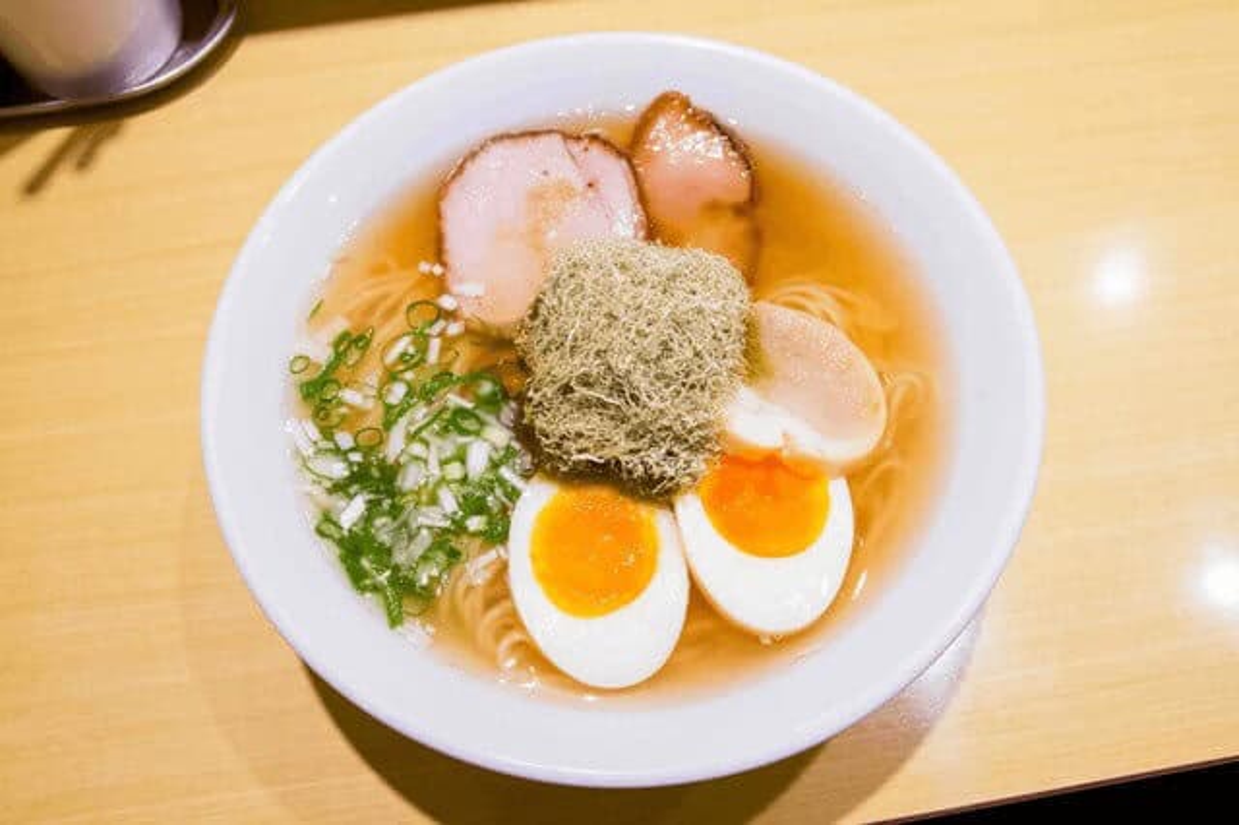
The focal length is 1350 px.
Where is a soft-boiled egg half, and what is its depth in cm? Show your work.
Position in the image: (597, 580)
Edge pixels: (546, 479), (645, 678)
Size in the image = sqrt((645 - 546)^2 + (678 - 479)^2) = 222 px
Real size ≈ 5.9 cm
Distance from the camera = focal length * real size / size in the image = 1350 * 5.9 / 222 = 35.9 cm
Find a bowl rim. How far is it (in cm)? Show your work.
Position in the image: (821, 723)
Edge pixels: (206, 386), (1042, 456)
Size in the image = sqrt((1042 - 206)^2 + (456 - 386)^2) = 839 px
Real size ≈ 19.7 cm
Distance from the camera = focal length * real size / size in the image = 1350 * 19.7 / 839 = 31.7 cm
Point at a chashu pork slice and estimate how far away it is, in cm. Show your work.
Position in the image: (529, 215)
Edge pixels: (448, 279), (614, 148)
Size in the image = sqrt((614 - 448)^2 + (279 - 148)^2) = 211 px
Real size ≈ 6.3 cm
Distance from the camera = focal length * real size / size in the image = 1350 * 6.3 / 211 = 40.3 cm
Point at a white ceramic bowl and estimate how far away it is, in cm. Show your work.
Position in the image: (666, 727)
Edge pixels: (202, 425), (1038, 407)
Size in the image = sqrt((1038 - 202)^2 + (425 - 407)^2) = 836 px
Real size ≈ 20.9 cm
Distance from the camera = focal length * real size / size in the image = 1350 * 20.9 / 836 = 33.7 cm
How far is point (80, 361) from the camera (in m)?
0.400
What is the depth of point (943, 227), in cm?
36.0
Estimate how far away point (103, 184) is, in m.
0.431
